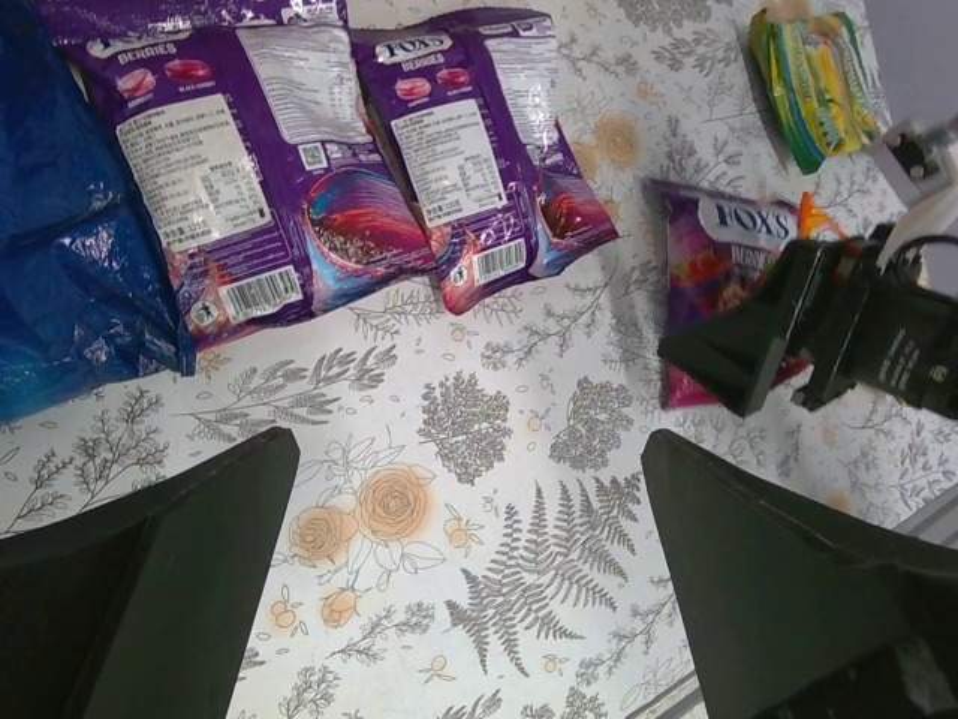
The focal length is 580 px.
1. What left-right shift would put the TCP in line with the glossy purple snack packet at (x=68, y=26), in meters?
Probably 0.173 m left.
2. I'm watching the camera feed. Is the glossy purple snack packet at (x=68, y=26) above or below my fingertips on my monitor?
The glossy purple snack packet at (x=68, y=26) appears above the fingertips in the image.
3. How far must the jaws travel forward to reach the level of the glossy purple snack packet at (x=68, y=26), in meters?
Looks like 0.188 m.
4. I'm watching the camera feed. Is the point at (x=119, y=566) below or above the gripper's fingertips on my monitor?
In the image, the point at (x=119, y=566) is below the gripper's fingertips.
